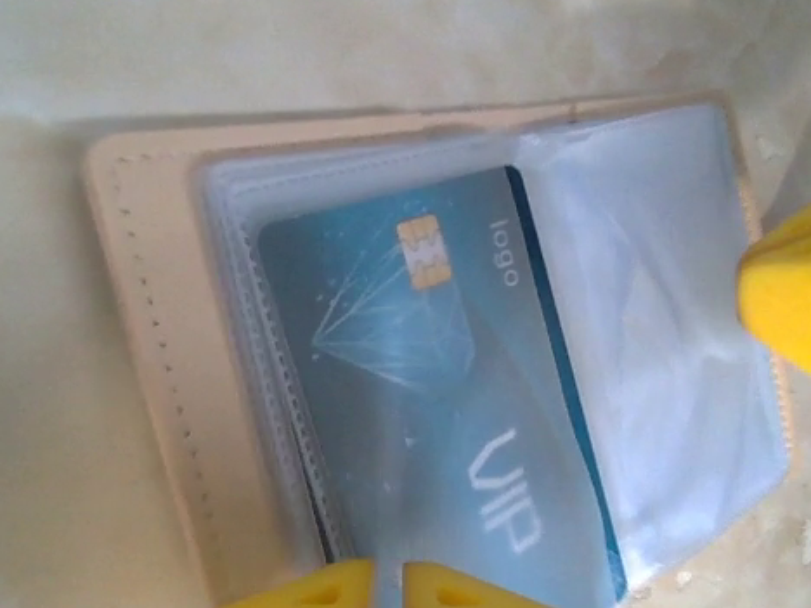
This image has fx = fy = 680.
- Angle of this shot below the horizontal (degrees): 54
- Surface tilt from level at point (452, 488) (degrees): 5
